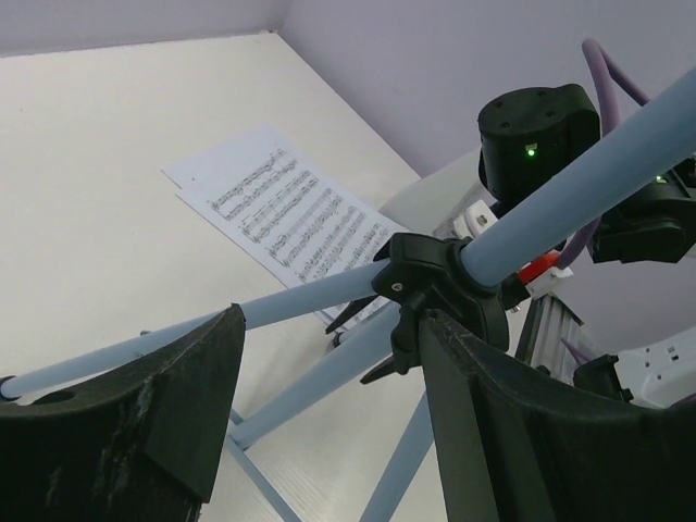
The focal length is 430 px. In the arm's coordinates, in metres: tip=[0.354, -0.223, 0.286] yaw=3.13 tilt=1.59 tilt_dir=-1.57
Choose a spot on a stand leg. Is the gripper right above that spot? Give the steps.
Stand leg: pixel (417, 439)
Where the gripper would land: (163, 489)
Offset right in the image ≈ 0.067 m
Offset up in the image ≈ -0.016 m, after correcting for the viewing angle (in raw pixels, the point is above the landing spot)
Image right, in the arm's axes = (cos(yaw), sin(yaw)) = (cos(3.13), sin(3.13)) = (-1.000, 0.012)
Image up, in the arm's axes = (-sin(yaw), cos(yaw)) = (-0.012, -1.000)
Move = offset right · image right + offset up · image up = 0.067 · (-1.000, 0.012) + (-0.016) · (-0.012, -1.000) = (-0.067, 0.017) m
Goal = tip + move = (0.354, -0.223) + (-0.067, 0.017) = (0.287, -0.206) m
Length of the move = √((-0.067)² + 0.017²) = 0.069 m
Lined up (within 0.02 m)? 0.069 ≥ 0.02, so no
